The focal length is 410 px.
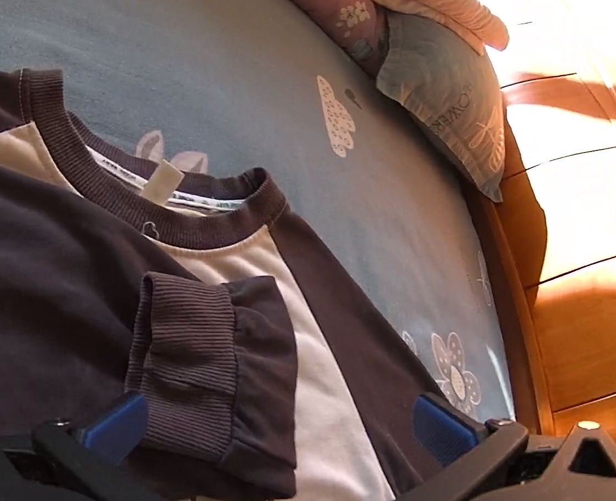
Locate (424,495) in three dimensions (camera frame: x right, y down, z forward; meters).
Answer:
(0.021, 0.042, 0.060)

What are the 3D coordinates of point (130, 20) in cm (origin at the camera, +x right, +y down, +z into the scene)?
(-13.4, -18.7, 26.5)

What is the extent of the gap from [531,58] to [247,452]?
1.215 metres

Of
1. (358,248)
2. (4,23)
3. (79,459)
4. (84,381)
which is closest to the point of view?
(79,459)

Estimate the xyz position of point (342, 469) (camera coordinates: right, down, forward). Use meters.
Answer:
(0.025, 0.144, 0.242)

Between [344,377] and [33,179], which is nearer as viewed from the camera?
[33,179]

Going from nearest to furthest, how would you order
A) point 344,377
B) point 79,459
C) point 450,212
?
point 79,459 → point 344,377 → point 450,212

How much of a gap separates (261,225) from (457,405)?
1.166ft

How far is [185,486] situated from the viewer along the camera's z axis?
15.8cm

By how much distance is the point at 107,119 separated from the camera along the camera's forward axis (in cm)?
21.5

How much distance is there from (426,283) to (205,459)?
404mm

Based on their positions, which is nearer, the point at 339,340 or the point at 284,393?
the point at 284,393

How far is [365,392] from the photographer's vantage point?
30.1cm

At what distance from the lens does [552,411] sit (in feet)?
2.123

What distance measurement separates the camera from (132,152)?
0.223m

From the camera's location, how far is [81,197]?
175mm

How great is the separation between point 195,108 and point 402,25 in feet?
1.801

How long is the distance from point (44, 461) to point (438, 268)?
55.7 centimetres

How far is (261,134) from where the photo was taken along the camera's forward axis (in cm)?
33.5

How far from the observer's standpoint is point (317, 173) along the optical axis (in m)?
0.383

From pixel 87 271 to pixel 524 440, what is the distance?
18.0 centimetres

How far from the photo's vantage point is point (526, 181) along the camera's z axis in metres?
0.837

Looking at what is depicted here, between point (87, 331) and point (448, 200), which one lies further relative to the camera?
point (448, 200)
